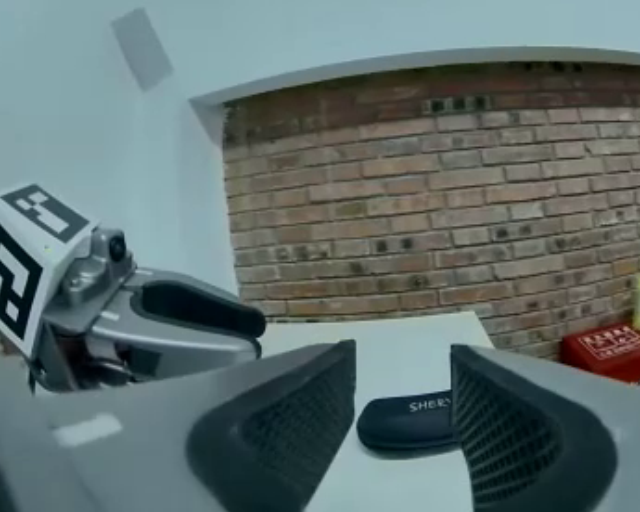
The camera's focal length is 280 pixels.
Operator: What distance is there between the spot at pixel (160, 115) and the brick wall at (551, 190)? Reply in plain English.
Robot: Between the spot at pixel (160, 115) and the brick wall at (551, 190), the distance is 115.4 cm.
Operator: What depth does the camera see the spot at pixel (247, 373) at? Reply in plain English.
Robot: From the viewpoint of this photo, the spot at pixel (247, 373) is 8.9 cm away.
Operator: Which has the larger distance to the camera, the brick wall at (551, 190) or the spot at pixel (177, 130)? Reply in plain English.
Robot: Depth comparison of the brick wall at (551, 190) and the spot at pixel (177, 130): the farther is the spot at pixel (177, 130).
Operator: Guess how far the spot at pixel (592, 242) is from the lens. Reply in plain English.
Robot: Seen from the camera, the spot at pixel (592, 242) lies at a depth of 59.6 cm.
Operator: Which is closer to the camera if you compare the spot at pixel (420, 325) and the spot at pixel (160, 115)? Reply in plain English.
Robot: Between the spot at pixel (420, 325) and the spot at pixel (160, 115), the one closer to the camera is the spot at pixel (420, 325).
